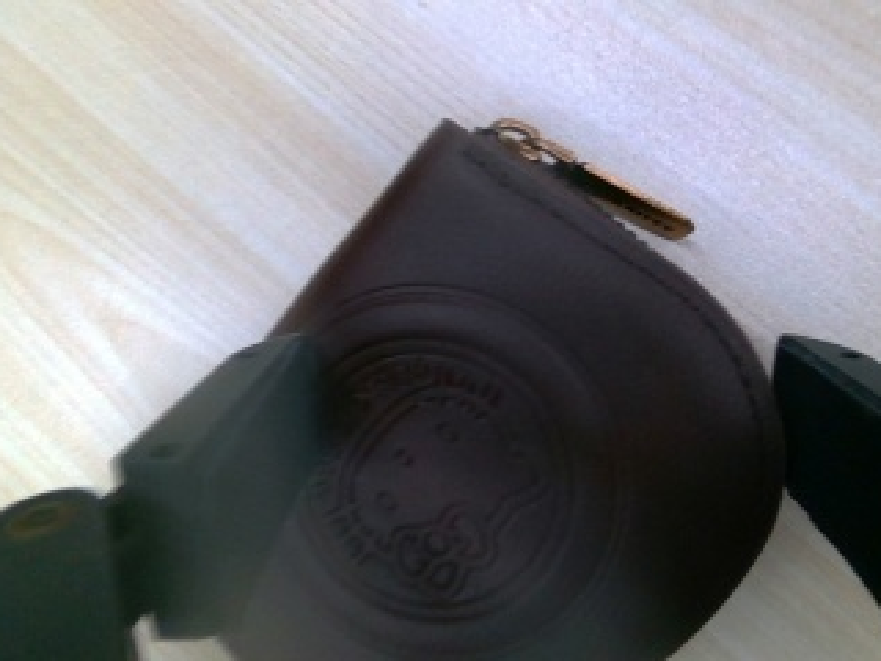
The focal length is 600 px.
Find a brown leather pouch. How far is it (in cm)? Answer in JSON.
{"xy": [532, 516], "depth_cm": 9.8}
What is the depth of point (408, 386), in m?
0.10
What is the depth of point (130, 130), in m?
0.13
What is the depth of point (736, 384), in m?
0.09
